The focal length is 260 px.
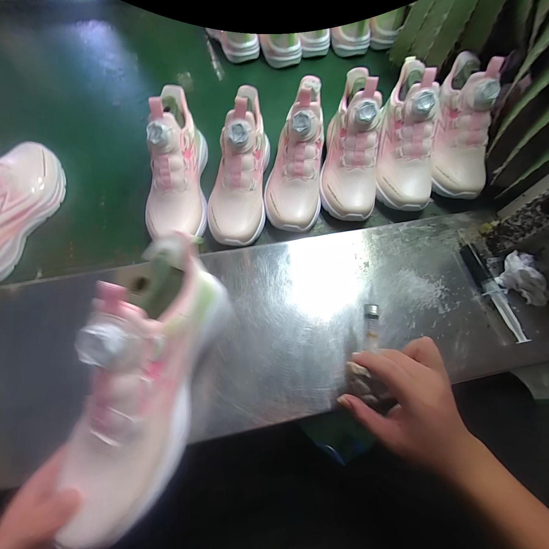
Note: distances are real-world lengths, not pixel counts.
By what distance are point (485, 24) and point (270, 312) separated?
1.793 feet

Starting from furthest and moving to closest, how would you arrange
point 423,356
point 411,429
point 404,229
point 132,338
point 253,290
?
point 404,229 > point 253,290 > point 423,356 > point 411,429 > point 132,338

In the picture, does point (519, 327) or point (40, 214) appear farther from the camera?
point (40, 214)

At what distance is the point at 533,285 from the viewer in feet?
1.121

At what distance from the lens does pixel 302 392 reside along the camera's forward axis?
1.025 feet

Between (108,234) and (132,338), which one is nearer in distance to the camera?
(132,338)

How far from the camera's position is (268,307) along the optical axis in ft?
1.155

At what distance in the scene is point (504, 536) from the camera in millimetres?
224

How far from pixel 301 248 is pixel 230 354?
0.597 ft

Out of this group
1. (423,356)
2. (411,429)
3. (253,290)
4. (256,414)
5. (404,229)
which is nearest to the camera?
(411,429)

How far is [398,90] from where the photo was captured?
44.4cm

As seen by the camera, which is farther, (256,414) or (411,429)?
(256,414)

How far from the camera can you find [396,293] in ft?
1.188

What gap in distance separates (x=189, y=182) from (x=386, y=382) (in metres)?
0.370

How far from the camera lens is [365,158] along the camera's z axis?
0.407m

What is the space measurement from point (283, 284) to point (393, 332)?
0.160 meters

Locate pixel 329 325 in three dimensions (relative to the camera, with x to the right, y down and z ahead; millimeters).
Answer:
(73, 68, 344)

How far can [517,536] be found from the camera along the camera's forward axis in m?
0.220

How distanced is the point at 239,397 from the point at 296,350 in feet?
0.293

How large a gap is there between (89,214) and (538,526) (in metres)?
0.655

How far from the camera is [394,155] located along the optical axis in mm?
428

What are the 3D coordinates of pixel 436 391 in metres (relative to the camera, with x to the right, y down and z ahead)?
(0.155, 0.111, 0.247)

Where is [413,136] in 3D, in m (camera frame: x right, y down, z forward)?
(0.217, -0.215, 0.405)
